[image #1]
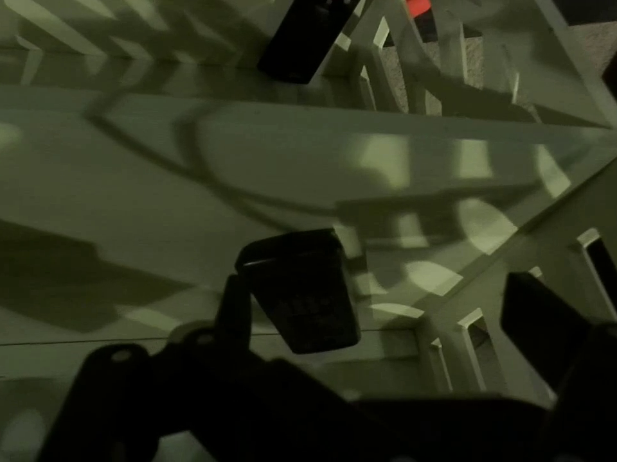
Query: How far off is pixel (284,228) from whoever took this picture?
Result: Around 227 mm
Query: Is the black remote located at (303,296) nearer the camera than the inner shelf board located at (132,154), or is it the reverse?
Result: The inner shelf board
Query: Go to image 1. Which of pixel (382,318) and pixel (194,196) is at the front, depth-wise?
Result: Pixel (194,196)
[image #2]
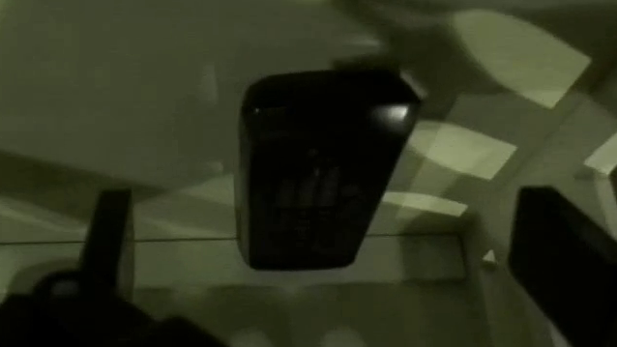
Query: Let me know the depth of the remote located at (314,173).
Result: Around 241 mm
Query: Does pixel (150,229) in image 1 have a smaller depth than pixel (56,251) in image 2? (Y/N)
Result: Y
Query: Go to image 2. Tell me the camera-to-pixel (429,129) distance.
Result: Around 260 mm
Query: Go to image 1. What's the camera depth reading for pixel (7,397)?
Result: Around 304 mm
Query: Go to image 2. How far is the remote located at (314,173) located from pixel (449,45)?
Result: Around 61 mm
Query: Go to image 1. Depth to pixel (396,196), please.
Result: Around 215 mm
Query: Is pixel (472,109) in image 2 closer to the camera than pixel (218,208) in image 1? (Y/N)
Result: N
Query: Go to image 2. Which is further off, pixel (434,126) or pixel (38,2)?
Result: Pixel (434,126)
